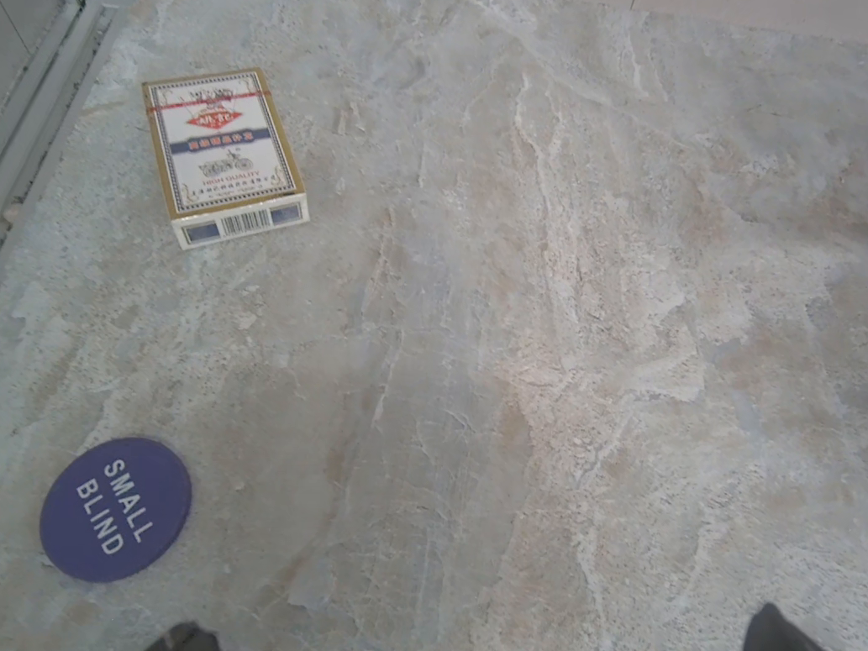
Measured only along the gripper's pointing direction, how far away from the fingertips is the round chip?
Options: 0.09 meters | 0.04 meters | 0.03 meters | 0.06 meters
0.09 meters
Could you work out how far sideways the hand has to go to line up with the round chip?
Options: left: 0.13 meters | right: 0.13 meters
left: 0.13 meters
